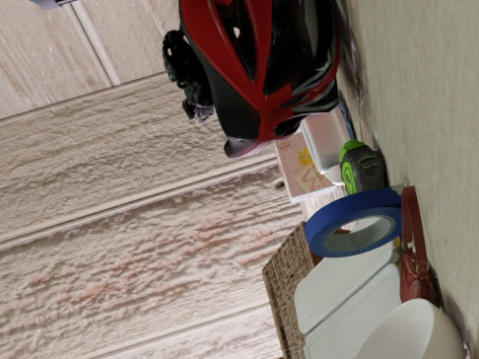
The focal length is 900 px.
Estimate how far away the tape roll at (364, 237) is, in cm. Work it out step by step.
Edges: (304, 235), (402, 214)
Actual span: about 8.7 cm
Span in the image = sqrt((402 - 304)^2 + (235 - 214)^2) = 100 px
Depth = focal length * actual span / span in the image = 900 * 8.7 / 100 = 78.3 cm
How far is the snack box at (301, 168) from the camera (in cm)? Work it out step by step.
Edges: (295, 133), (318, 195)
Actual span: about 10.5 cm
Span in the image = sqrt((318 - 295)^2 + (195 - 133)^2) = 66 px
Depth = focal length * actual span / span in the image = 900 * 10.5 / 66 = 143.2 cm
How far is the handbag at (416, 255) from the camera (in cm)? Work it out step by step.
Edges: (413, 186), (412, 300)
Actual span: about 9.4 cm
Span in the image = sqrt((413 - 412)^2 + (300 - 186)^2) = 114 px
Depth = focal length * actual span / span in the image = 900 * 9.4 / 114 = 74.2 cm
